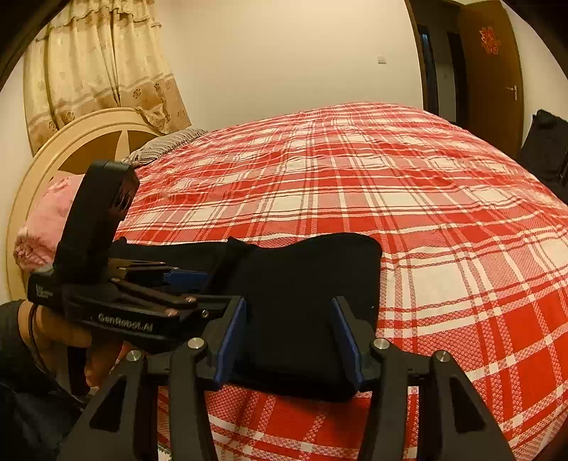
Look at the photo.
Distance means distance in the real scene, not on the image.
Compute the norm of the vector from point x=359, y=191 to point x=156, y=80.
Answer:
Approx. 201cm
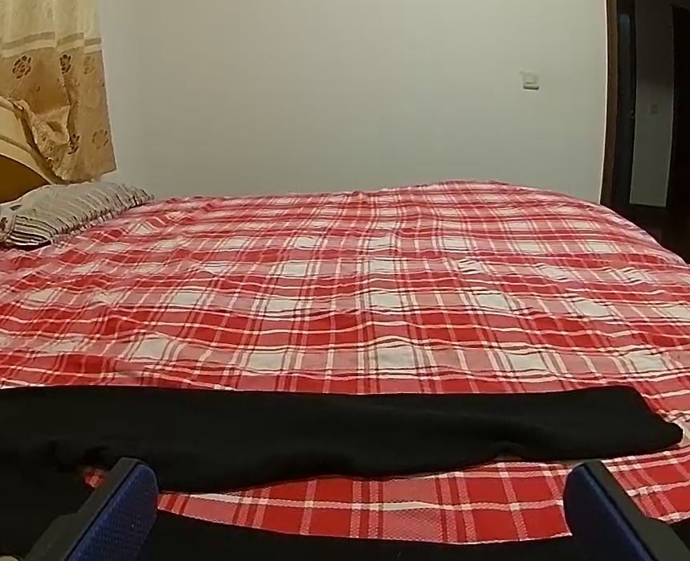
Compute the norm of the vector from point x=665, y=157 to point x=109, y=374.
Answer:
Approx. 470cm
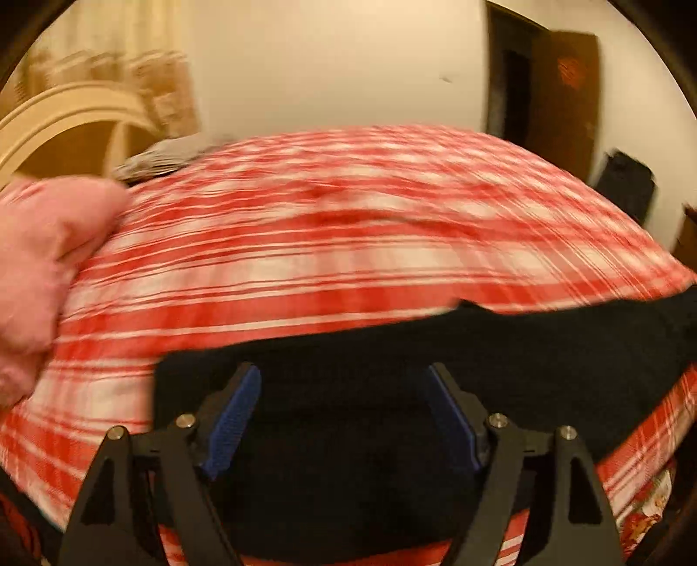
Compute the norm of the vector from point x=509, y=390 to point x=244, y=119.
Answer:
Approx. 232cm
